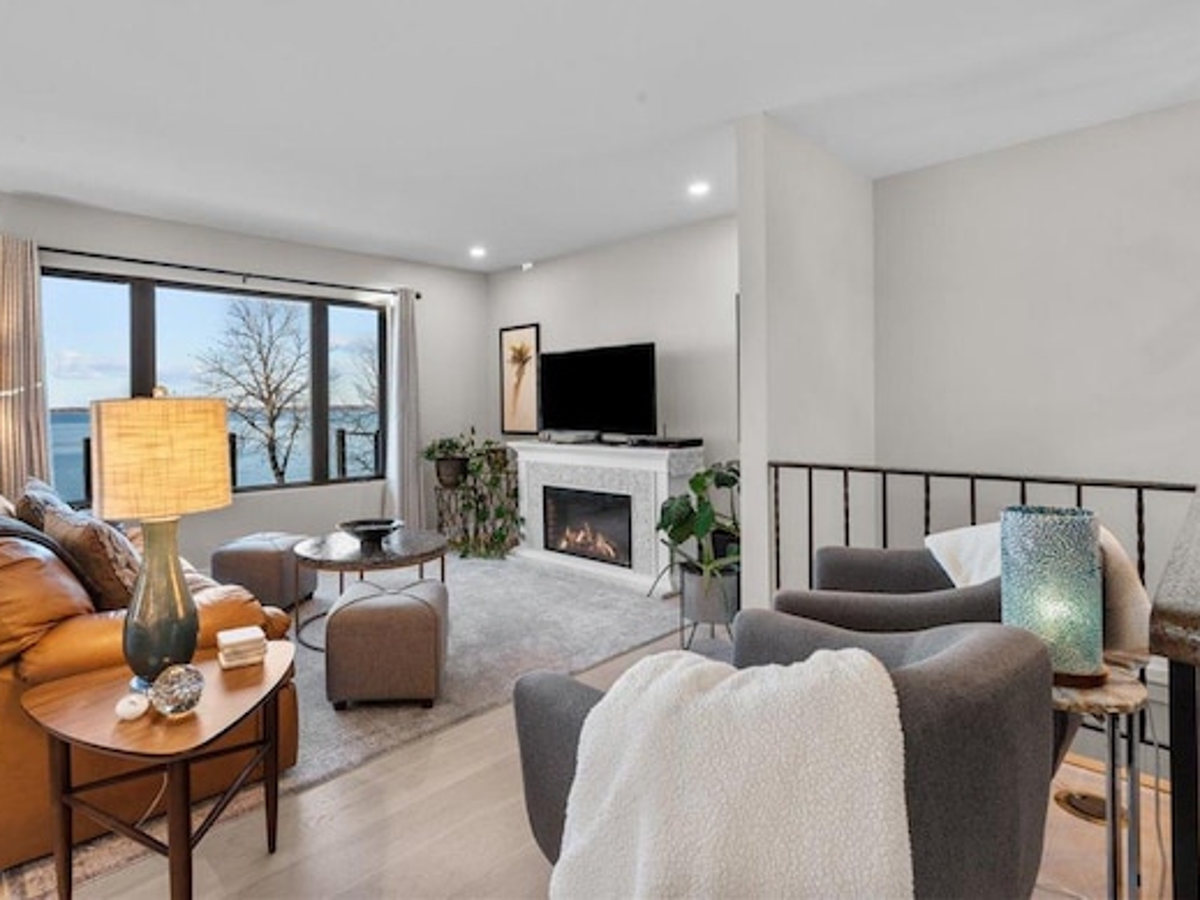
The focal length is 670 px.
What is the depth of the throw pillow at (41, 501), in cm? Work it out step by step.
Edges: (25, 485), (73, 512)
Physical size ≈ 21.7 cm
Size in the image = √((73 − 25)² + (512 − 485)²) = 55 px
Depth = focal length × physical size ÷ size in the image = 670 × 21.7 ÷ 55 = 264.3 cm
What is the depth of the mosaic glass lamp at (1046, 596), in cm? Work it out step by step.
Edges: (1052, 506), (1056, 683)
Physical size ≈ 31.7 cm
Size in the image = √((1056 − 1052)² + (683 − 506)²) = 177 px
Depth = focal length × physical size ÷ size in the image = 670 × 31.7 ÷ 177 = 120.0 cm
